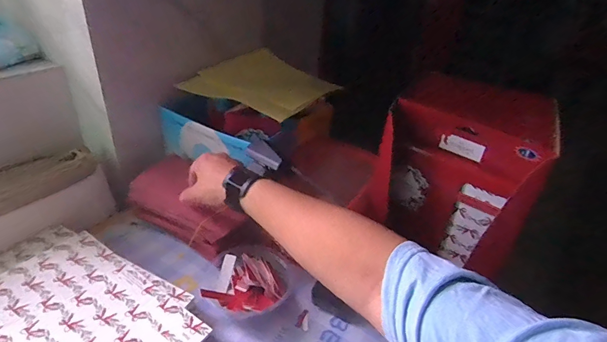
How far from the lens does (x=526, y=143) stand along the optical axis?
1.424 feet

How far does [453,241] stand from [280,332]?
279mm

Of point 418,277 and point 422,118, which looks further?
point 422,118

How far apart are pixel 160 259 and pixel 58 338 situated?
17.6cm

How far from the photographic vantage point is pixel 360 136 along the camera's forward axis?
0.874 meters

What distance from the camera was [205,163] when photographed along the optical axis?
0.487 m

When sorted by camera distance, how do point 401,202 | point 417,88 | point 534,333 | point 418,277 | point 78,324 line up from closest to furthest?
point 534,333, point 418,277, point 78,324, point 401,202, point 417,88

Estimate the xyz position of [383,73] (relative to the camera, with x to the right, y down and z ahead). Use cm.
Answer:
(15.5, -18.9, 71.4)

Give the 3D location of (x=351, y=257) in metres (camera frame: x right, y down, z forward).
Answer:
(0.045, 0.082, 0.349)

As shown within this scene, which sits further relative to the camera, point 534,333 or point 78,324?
point 78,324

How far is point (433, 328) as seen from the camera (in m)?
0.282

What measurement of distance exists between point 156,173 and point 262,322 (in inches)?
11.18

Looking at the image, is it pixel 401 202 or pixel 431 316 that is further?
pixel 401 202

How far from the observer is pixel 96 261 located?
48.4cm

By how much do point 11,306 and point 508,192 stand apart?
0.605m

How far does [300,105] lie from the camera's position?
25.03 inches

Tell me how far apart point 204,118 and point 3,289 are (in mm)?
340

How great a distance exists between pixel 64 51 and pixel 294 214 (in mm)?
450

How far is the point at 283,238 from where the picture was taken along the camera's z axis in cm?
40.5

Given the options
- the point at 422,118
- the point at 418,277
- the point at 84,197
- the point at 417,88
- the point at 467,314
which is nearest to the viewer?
the point at 467,314

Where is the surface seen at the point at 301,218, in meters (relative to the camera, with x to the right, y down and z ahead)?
(-0.002, 0.050, 0.391)

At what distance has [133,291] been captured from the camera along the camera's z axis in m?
0.448

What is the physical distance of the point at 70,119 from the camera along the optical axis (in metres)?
0.608
